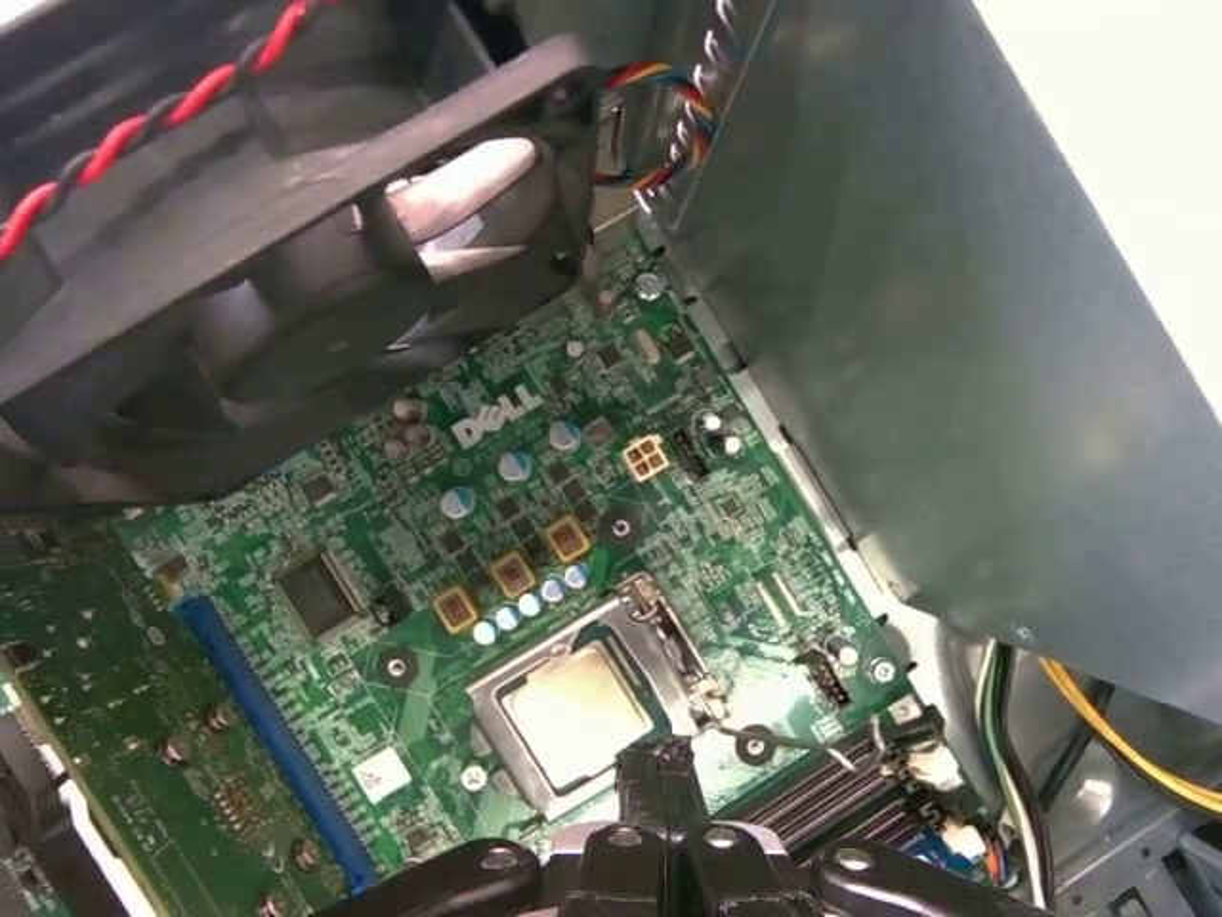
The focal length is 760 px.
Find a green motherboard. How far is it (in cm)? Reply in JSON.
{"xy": [451, 587], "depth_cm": 21.1}
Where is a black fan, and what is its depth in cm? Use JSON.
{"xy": [146, 297], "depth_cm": 7.4}
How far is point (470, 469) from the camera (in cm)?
21.8
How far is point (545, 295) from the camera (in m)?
0.160
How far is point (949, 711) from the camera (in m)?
0.235
